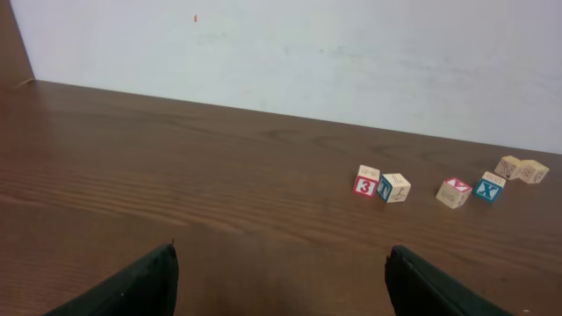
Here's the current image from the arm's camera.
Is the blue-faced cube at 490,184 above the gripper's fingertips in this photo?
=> yes
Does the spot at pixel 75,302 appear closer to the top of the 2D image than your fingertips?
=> no
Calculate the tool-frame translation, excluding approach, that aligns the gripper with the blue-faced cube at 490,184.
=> 30.8 centimetres to the right, 14.7 centimetres down
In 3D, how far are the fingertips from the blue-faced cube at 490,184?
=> 44.8 centimetres
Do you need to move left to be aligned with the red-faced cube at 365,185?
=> no
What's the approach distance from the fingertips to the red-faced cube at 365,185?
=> 26.9 centimetres
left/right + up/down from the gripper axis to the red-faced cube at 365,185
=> 11.5 centimetres to the right, 13.6 centimetres down
